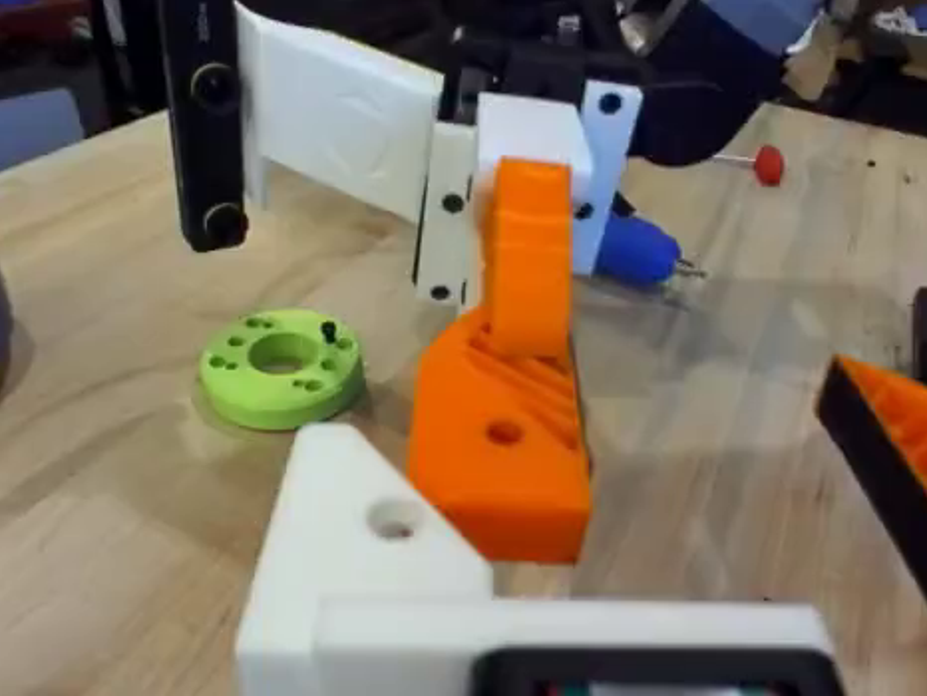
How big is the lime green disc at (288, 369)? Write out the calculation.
Physical span ≈ 8.7 cm
Edge pixels: (199, 369), (363, 369)
Span in the image = 363 − 199 = 164 px
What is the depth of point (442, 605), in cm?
10.4
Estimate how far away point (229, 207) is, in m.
0.320
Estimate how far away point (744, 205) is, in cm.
66.0
